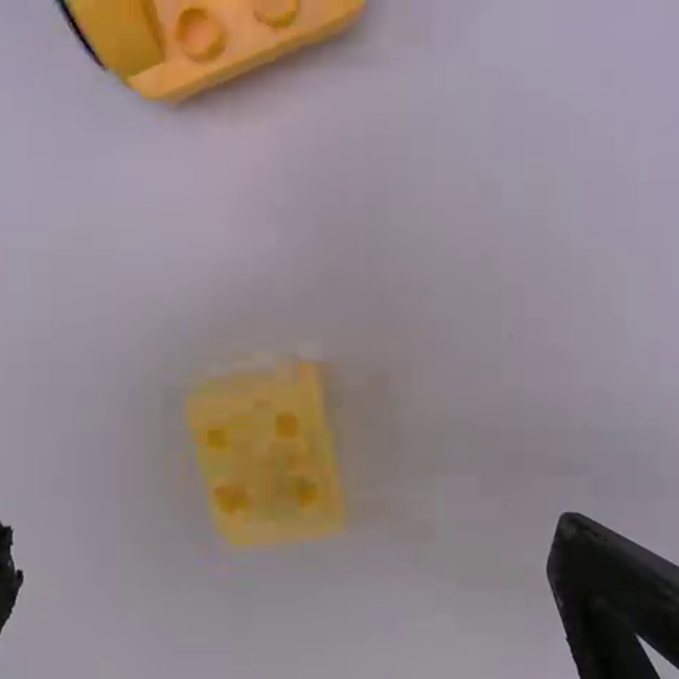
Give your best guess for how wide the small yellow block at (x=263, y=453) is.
1.3 in.

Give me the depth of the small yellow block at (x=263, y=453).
5.1 in.

